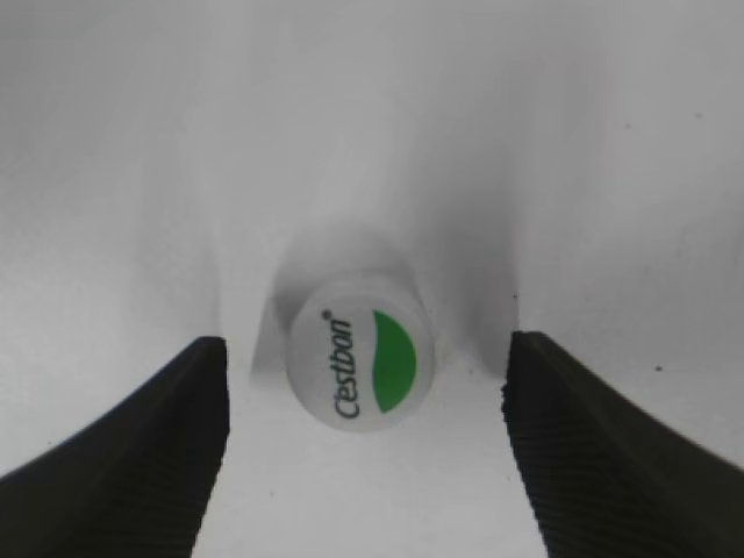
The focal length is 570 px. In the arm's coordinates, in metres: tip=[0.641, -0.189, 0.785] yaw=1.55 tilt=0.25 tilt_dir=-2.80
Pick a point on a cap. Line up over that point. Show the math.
Cap: pixel (362, 364)
Going straight down, the gripper lands at: (369, 377)
Gap right in the picture ~ -0.001 m
Gap up in the picture ~ 0.008 m
Picture right, in the arm's axes = (cos(yaw), sin(yaw)) = (cos(1.55), sin(1.55)) = (0.021, 1.000)
Picture up, in the arm's axes = (-sin(yaw), cos(yaw)) = (-1.000, 0.021)
Move = gap right * picture right + gap up * picture up = -0.001 * (0.021, 1.000) + 0.008 * (-1.000, 0.021) = (-0.008, -0.001) m
New position = tip + move = (0.641, -0.189) + (-0.008, -0.001) = (0.633, -0.190) m
Length of the move = sqrt((-0.008)**2 + (-0.001)**2) = 0.008 m
Already lined up (within 0.02 m)? 0.008 < 0.02, so yes
